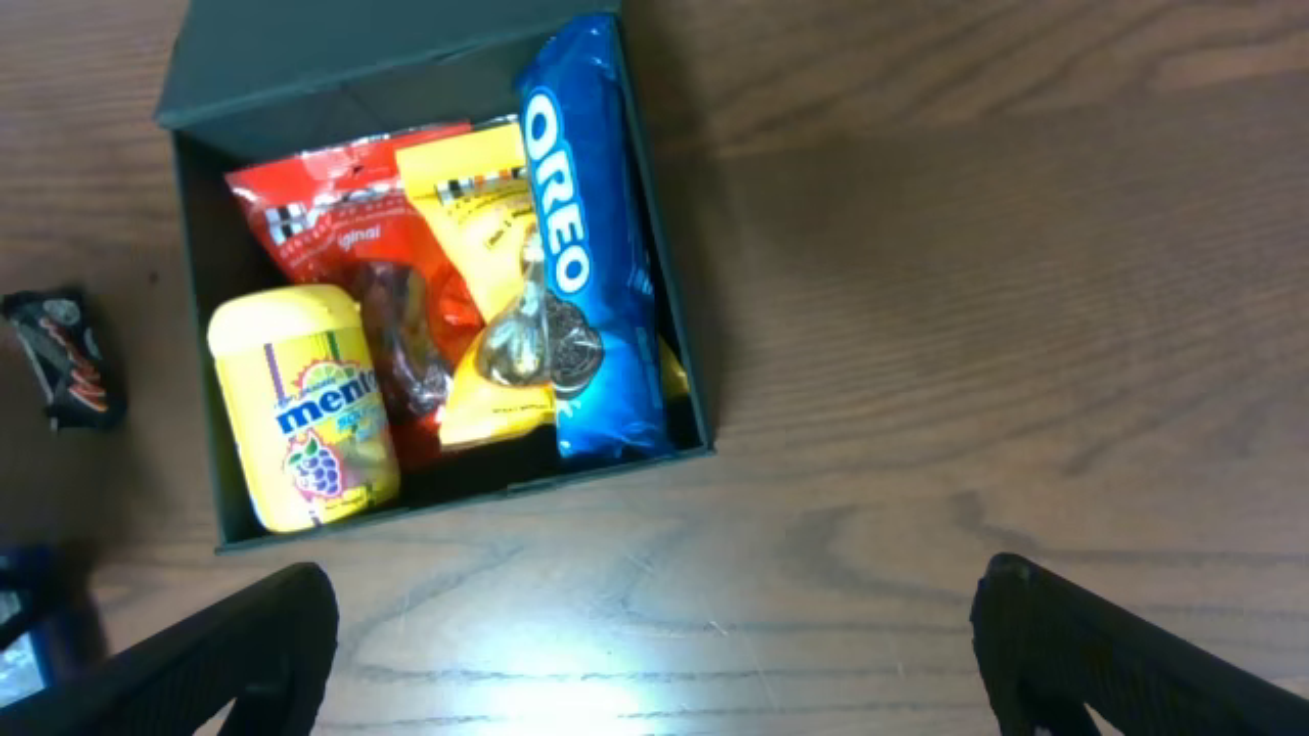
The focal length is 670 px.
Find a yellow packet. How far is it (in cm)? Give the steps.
Position in the image: (461, 172)
Edge pixels: (459, 138), (506, 439)
Size in pixels = √((506 − 459)² + (439 − 138)²) = 305 px
Actual size ≈ 13.7 cm
Distance from the camera = focal length × actual size ÷ size in pixels = 670 × 13.7 ÷ 305 = 30.1 cm
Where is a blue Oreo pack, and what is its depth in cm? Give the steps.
Position in the image: (575, 133)
Edge pixels: (548, 243), (641, 232)
Size in pixels = √((641 − 548)² + (243 − 232)²) = 94 px
Actual size ≈ 3.6 cm
Distance from the camera = focal length × actual size ÷ size in pixels = 670 × 3.6 ÷ 94 = 25.7 cm
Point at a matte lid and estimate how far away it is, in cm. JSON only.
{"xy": [260, 50], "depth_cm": 27.8}
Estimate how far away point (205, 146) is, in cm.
28.5
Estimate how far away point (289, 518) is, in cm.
24.4
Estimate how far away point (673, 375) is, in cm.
26.4
